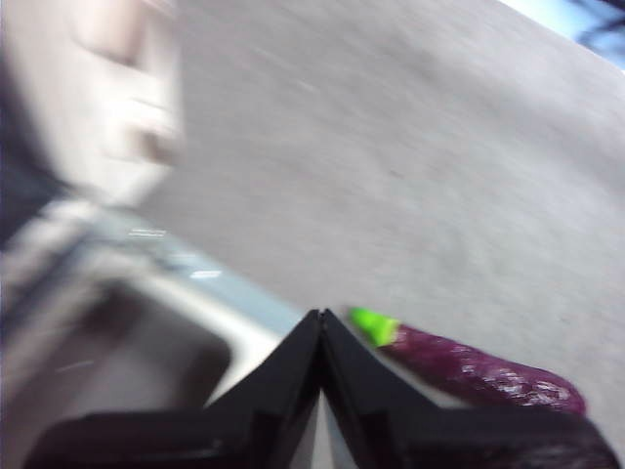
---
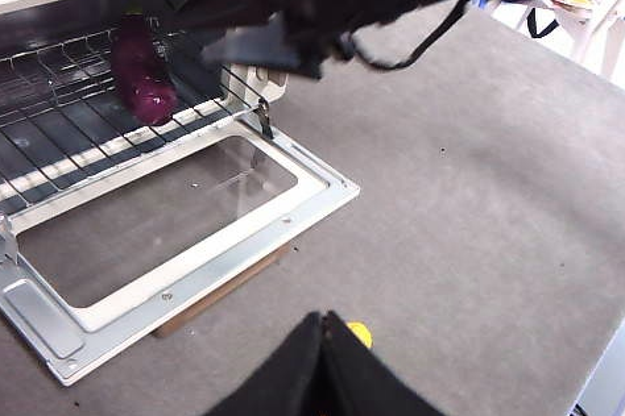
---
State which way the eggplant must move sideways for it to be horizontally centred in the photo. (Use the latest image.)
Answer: right
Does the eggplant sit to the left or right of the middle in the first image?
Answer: right
